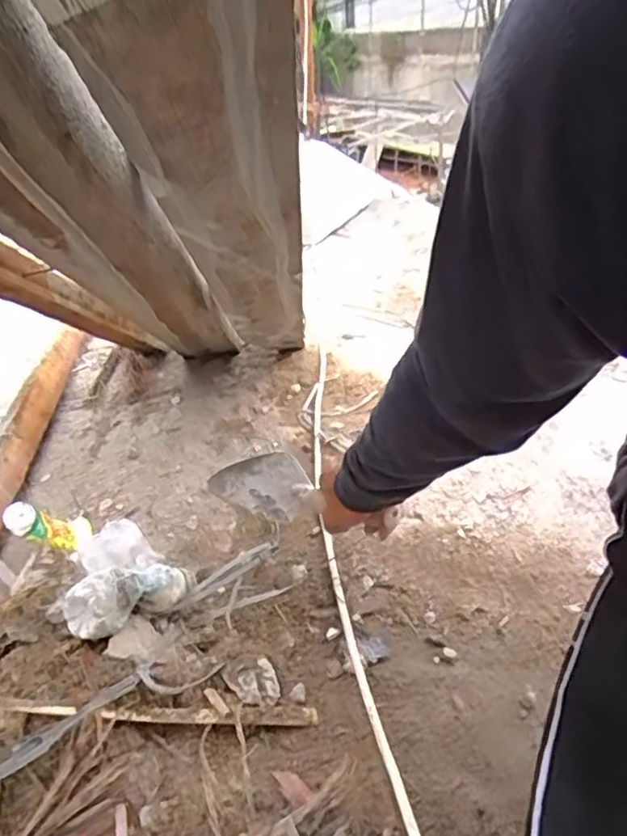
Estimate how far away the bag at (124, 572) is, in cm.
67.1
